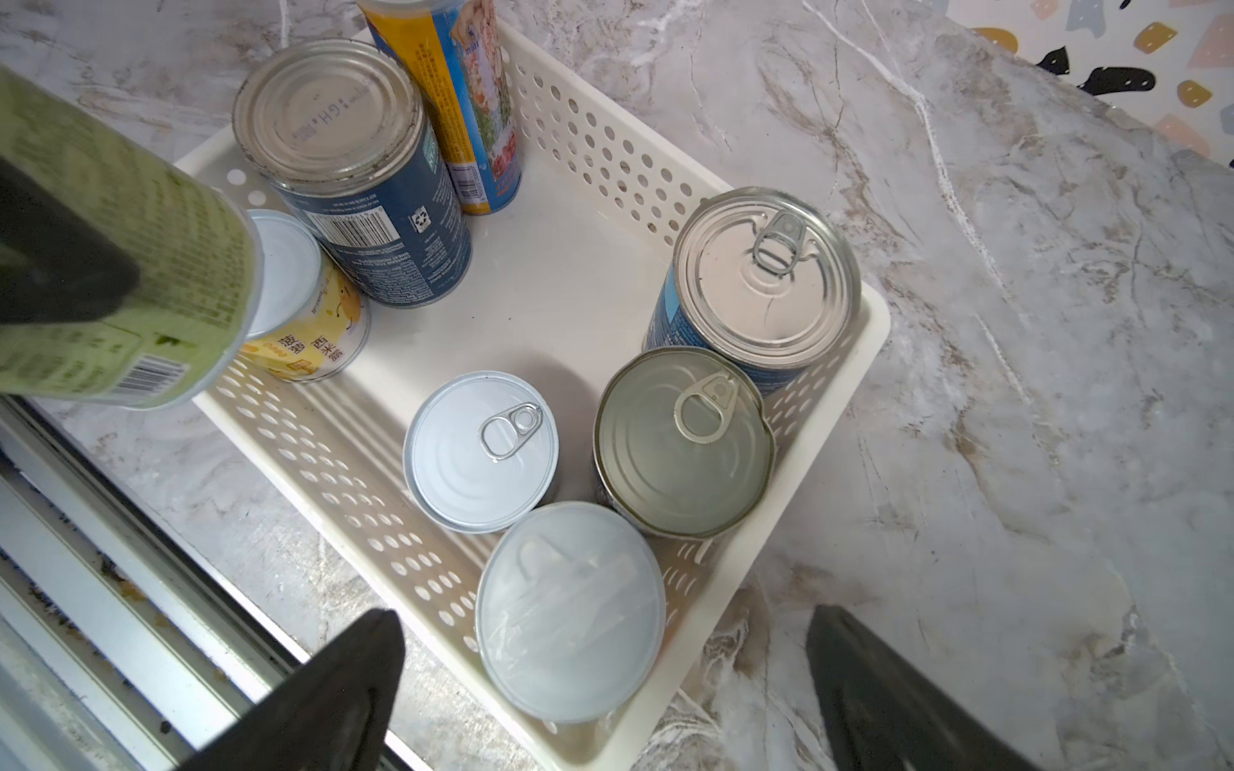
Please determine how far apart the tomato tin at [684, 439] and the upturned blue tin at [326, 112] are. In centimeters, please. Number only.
21.8
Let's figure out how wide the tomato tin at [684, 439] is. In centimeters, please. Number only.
7.4
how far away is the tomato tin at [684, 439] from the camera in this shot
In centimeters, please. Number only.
17.5
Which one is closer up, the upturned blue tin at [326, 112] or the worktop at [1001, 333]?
upturned blue tin
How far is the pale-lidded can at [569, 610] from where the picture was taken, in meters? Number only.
0.169
